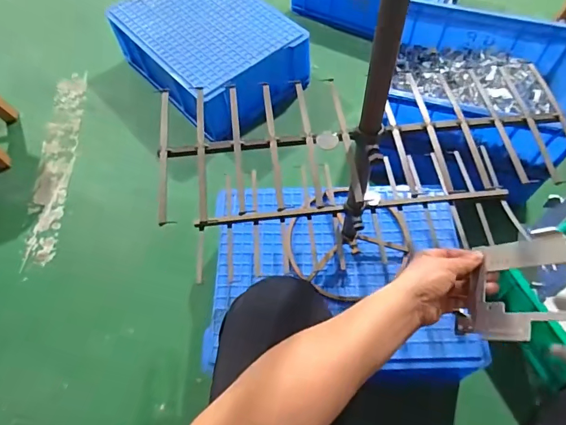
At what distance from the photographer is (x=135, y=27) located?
3.470ft

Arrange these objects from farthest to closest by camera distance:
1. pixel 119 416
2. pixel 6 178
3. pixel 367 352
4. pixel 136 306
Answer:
pixel 6 178
pixel 136 306
pixel 119 416
pixel 367 352

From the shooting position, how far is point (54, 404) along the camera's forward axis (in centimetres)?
83.5

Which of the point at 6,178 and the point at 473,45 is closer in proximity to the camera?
the point at 473,45

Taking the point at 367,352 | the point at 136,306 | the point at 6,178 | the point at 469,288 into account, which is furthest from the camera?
the point at 6,178

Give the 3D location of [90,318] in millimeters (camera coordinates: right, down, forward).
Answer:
(-400, 220, 899)

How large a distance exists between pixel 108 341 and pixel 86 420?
0.468 feet

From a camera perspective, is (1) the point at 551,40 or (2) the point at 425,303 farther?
(1) the point at 551,40

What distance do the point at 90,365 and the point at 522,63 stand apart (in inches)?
42.33

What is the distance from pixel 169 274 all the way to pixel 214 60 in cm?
50.6

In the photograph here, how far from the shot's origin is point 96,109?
1.122m

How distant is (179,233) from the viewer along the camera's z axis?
3.026 ft

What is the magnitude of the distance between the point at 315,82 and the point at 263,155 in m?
0.377

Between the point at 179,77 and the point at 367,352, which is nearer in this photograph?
the point at 367,352

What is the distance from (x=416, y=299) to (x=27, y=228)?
3.094 ft

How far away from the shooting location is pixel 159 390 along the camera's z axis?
814mm

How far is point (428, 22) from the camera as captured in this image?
2.962 ft

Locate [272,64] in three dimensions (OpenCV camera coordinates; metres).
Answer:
(-0.023, -0.354, 0.998)

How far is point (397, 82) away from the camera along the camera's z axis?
36.91 inches

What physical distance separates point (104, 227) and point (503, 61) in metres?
0.958

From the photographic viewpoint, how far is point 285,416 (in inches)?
13.49

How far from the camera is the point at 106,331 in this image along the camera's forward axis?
2.902ft

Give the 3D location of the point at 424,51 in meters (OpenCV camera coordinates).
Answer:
(0.324, -0.369, 0.940)
